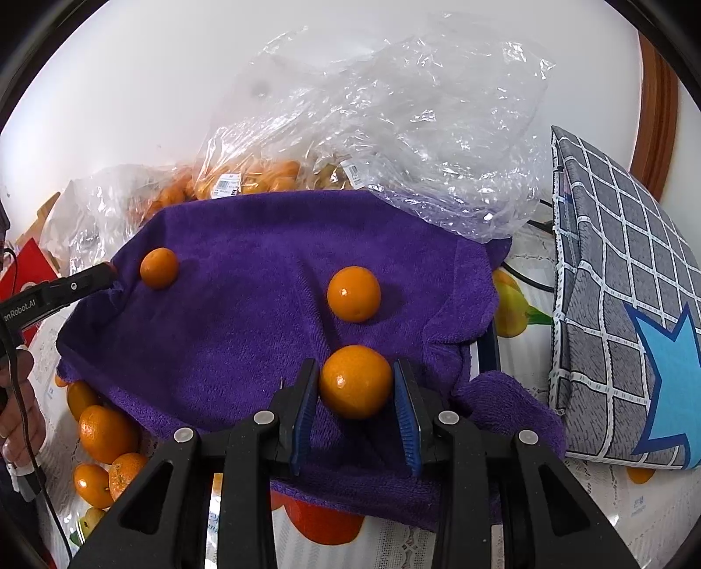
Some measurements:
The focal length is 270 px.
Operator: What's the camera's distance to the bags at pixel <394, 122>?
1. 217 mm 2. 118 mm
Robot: 1. 217 mm
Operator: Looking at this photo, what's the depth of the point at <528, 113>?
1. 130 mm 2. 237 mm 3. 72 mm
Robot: 1. 130 mm
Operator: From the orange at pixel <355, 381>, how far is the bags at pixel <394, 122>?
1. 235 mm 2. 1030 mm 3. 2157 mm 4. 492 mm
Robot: 1. 235 mm
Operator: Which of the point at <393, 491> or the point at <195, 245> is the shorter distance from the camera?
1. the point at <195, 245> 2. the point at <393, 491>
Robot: 2. the point at <393, 491>
